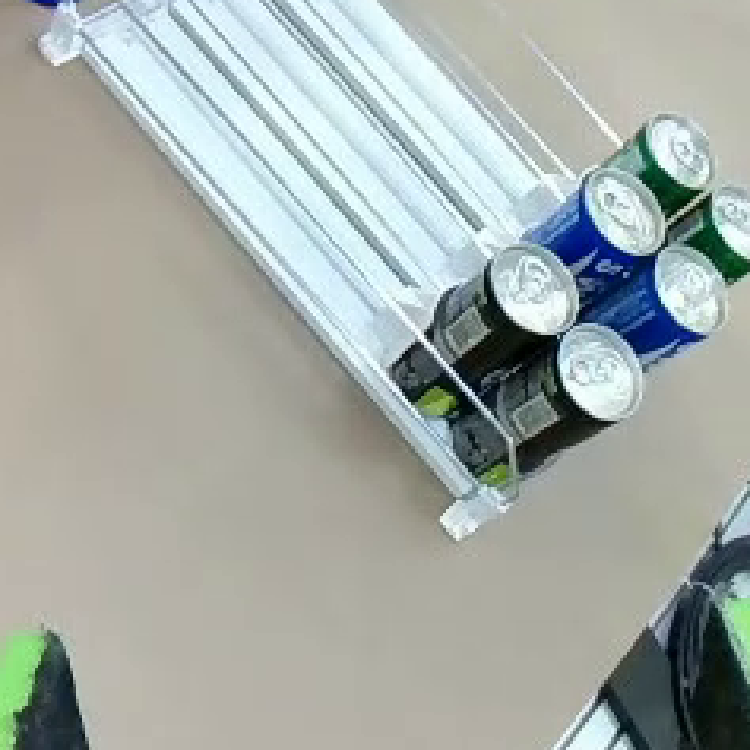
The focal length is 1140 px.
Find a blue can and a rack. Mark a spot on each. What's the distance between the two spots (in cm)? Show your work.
Blue can: pixel (609, 226), depth ≈ 58.6 cm
Rack: pixel (327, 118), depth ≈ 71.8 cm
Gap in the image plane ≈ 17.0 cm
Depth gap = 71.8 - 58.6 = 13.2 cm
Total distance = sqrt(gap in the image plane^2 + depth gap^2) = sqrt(17.0^2 + 13.2^2) = 21.5 cm
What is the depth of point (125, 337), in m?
0.61
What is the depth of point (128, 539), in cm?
56.7
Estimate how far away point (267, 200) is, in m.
0.68
